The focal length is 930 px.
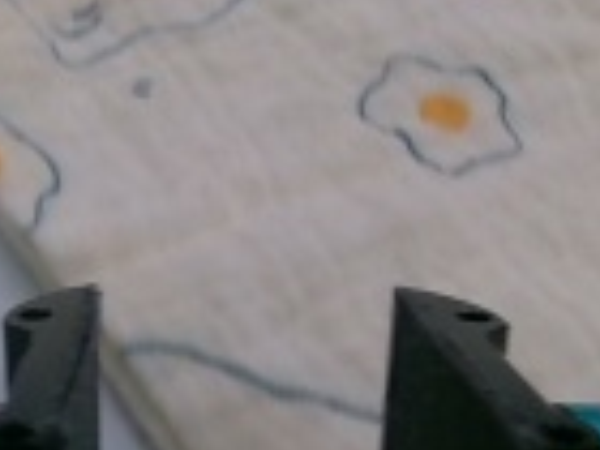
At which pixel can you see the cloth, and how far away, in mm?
[580, 130], 182 mm

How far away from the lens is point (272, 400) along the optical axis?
0.128 metres

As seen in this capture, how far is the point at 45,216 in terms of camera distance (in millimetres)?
139

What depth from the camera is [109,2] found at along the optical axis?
174 millimetres

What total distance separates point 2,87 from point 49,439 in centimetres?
10.0

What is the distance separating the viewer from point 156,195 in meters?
0.147

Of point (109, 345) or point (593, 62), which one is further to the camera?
point (593, 62)

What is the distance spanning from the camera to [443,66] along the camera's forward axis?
0.606 feet

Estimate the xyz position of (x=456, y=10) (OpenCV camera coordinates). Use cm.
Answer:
(3.0, -4.2, 19.7)

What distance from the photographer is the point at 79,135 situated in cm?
15.1

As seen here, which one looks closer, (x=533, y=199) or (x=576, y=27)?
(x=533, y=199)

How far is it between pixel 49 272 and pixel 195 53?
0.056 meters

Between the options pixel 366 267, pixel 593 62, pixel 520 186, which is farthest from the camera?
pixel 593 62

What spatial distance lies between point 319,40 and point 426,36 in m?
0.022

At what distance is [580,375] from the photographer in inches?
5.68

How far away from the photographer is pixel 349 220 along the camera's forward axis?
0.154 meters

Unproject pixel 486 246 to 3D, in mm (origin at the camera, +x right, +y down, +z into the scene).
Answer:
(29, 4, 157)

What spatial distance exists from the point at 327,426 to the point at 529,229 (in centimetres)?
5.5
